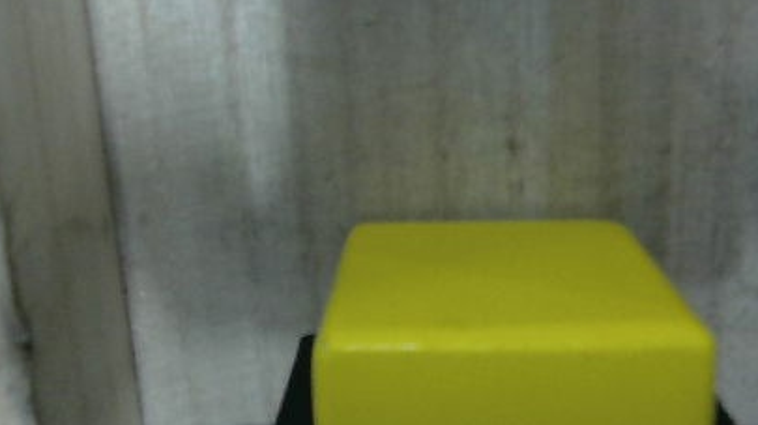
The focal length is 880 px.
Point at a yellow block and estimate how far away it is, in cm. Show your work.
Location: (515, 401)
Edges: (315, 386), (712, 386)
Span in the image = 712 - 315 = 397 px
Actual span ~ 5.1 cm
Distance = focal length * actual span / span in the image = 880 * 5.1 / 397 = 11.3 cm
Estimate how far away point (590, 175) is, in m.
0.160
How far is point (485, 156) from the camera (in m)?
0.159
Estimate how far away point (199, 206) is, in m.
0.159
